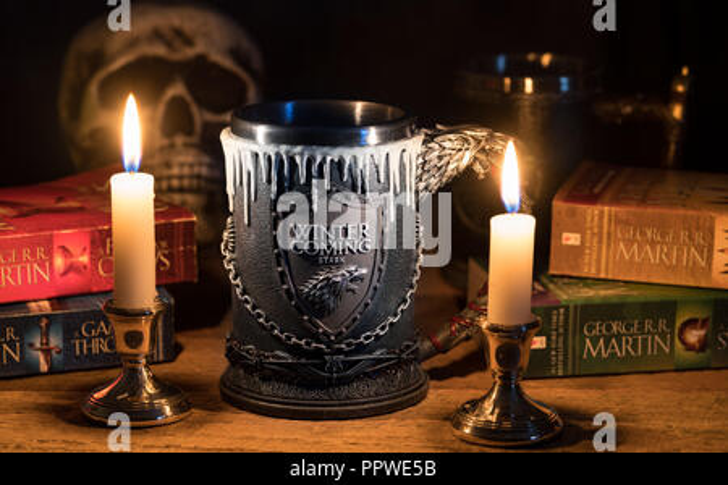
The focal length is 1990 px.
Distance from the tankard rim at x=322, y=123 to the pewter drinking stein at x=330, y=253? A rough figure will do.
7 cm
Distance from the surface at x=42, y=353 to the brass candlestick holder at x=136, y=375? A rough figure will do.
7 cm
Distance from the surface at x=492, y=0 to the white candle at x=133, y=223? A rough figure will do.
34 cm
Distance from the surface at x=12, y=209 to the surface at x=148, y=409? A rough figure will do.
16 cm
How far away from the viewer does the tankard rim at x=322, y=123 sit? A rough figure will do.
93 cm
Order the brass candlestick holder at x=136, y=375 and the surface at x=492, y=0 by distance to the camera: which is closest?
The brass candlestick holder at x=136, y=375
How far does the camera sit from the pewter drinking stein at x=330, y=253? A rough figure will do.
89 cm
